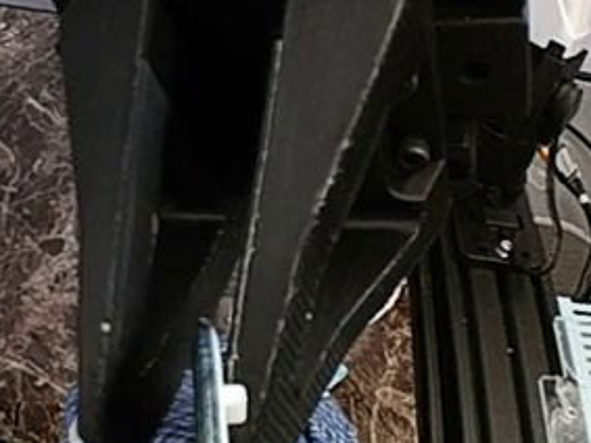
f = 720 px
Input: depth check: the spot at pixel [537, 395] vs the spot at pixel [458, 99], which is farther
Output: The spot at pixel [537, 395].
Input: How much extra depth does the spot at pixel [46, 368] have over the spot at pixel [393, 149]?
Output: Roughly 25.0 centimetres.
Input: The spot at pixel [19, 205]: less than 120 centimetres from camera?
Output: Yes.
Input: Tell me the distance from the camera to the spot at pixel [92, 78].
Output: Roughly 12.0 centimetres.
